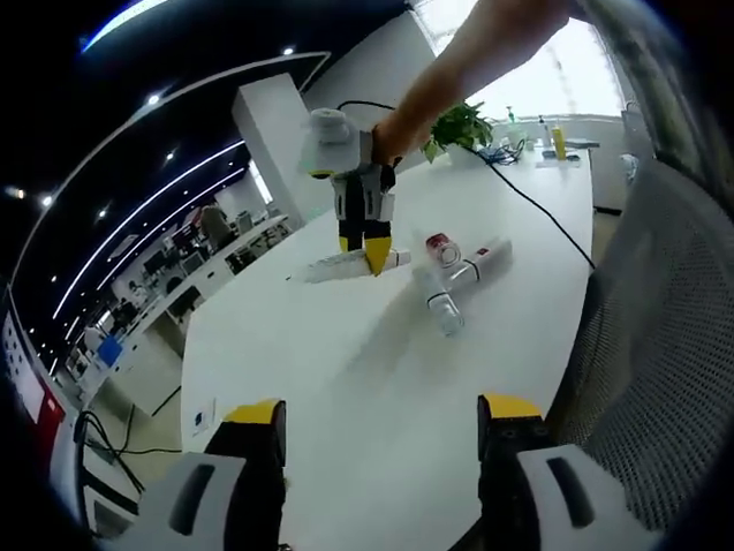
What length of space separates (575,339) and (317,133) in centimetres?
33.1

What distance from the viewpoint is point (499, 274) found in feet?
0.98

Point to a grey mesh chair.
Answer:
(660, 345)

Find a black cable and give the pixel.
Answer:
[539, 206]

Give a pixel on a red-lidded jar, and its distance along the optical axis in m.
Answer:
(440, 249), 0.371 m

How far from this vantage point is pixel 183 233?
3816 mm

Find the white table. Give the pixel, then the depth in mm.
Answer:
[343, 379], 263 mm

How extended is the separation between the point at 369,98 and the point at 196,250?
358.7cm

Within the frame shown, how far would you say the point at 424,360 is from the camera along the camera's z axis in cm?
24.0

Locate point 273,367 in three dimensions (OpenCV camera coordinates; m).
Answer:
(-0.145, 0.138, 0.336)

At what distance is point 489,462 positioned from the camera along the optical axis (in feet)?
0.20

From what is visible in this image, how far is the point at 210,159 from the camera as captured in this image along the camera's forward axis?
3760mm

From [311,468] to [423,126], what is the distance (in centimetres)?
39.7

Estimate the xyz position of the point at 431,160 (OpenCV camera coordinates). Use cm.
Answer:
(34.8, -63.8, 120.6)

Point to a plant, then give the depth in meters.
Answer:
(464, 123), 0.856 meters

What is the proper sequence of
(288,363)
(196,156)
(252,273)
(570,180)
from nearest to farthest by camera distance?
(288,363)
(570,180)
(252,273)
(196,156)

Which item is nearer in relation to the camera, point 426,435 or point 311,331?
point 426,435

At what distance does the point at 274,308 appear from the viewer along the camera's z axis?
51.3cm

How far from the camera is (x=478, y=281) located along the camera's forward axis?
30.5 centimetres

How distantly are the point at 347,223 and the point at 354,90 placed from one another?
11.023ft

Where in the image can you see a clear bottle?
(441, 307)

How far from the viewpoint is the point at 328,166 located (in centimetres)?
23.5

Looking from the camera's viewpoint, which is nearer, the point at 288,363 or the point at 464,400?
the point at 464,400
